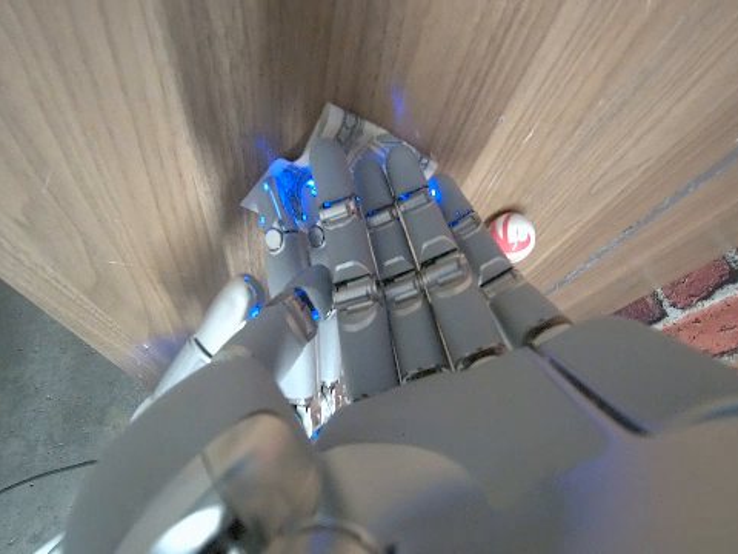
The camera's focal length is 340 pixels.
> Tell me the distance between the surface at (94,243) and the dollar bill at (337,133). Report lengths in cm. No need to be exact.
About 14cm
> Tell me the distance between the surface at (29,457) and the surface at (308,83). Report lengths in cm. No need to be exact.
About 104cm
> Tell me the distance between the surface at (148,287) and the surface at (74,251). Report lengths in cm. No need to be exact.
About 5cm
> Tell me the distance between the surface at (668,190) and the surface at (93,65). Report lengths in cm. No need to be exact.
About 37cm
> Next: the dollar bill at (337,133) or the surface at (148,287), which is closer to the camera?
The dollar bill at (337,133)
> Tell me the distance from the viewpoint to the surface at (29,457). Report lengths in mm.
About 731mm
